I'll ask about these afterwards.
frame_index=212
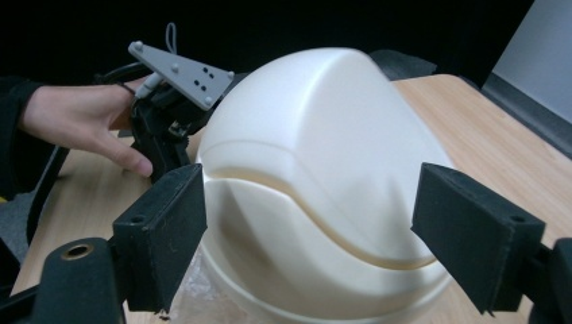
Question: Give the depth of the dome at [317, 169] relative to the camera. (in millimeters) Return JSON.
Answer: {"value_mm": 97}

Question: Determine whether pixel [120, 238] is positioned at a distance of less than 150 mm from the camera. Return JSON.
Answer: {"value": true}

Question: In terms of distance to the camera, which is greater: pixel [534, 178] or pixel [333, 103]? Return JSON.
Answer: {"value": "pixel [534, 178]"}

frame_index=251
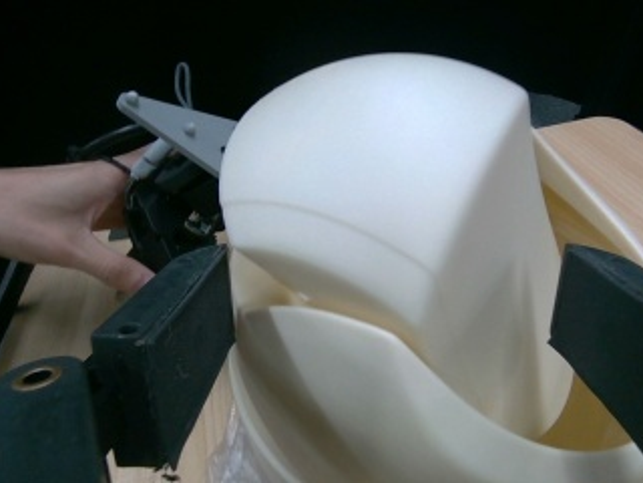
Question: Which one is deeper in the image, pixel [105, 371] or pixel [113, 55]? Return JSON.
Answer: {"value": "pixel [113, 55]"}

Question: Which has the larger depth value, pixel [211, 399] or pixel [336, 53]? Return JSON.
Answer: {"value": "pixel [336, 53]"}

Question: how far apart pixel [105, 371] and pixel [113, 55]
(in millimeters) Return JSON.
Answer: {"value_mm": 1175}

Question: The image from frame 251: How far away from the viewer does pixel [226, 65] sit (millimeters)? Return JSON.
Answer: {"value_mm": 1190}

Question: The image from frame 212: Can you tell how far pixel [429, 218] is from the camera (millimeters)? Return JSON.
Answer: {"value_mm": 88}

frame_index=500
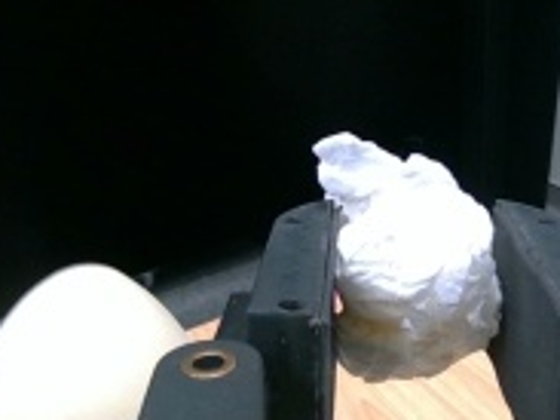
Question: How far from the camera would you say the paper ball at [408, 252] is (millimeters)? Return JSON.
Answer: {"value_mm": 94}

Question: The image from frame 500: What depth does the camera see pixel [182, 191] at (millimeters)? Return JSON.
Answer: {"value_mm": 1502}

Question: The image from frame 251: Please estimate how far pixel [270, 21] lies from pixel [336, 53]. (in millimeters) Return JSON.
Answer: {"value_mm": 217}

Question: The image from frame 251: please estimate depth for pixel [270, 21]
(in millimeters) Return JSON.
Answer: {"value_mm": 1158}

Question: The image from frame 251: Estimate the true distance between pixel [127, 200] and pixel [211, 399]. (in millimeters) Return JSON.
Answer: {"value_mm": 128}

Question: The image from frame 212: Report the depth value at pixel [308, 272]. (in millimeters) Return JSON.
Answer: {"value_mm": 95}

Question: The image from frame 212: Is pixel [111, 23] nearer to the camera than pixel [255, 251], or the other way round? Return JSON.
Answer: {"value": "pixel [255, 251]"}

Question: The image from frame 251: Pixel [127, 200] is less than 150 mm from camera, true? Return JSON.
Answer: {"value": false}

